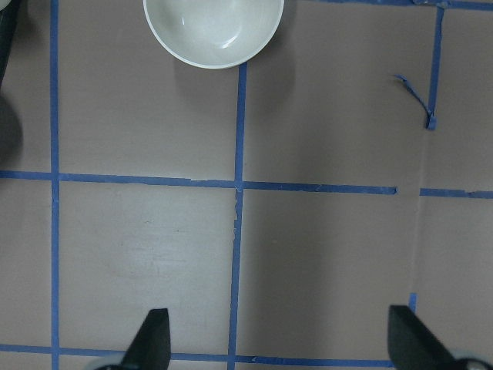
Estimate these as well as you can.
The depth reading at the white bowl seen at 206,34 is 44.2 cm.
